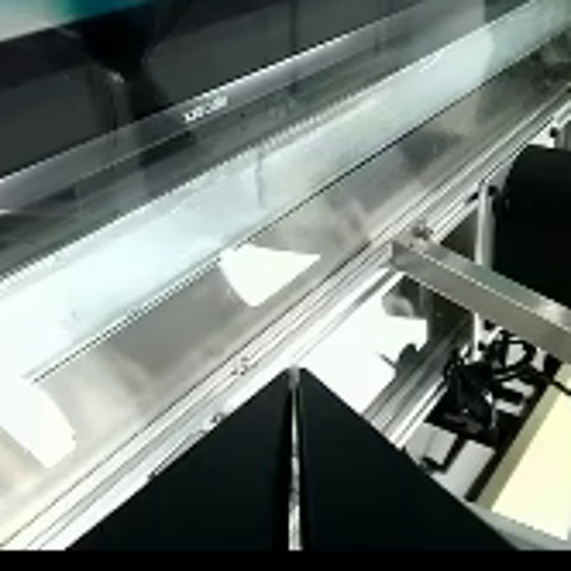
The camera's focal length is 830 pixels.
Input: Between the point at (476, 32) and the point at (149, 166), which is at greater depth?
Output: The point at (476, 32).
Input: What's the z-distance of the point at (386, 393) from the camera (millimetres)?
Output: Around 547 mm.
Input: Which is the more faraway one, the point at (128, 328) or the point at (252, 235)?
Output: The point at (252, 235).
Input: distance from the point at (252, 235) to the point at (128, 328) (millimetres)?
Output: Around 79 mm.
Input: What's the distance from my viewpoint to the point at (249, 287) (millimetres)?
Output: Around 386 mm.
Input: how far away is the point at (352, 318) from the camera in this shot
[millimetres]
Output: Around 441 mm.
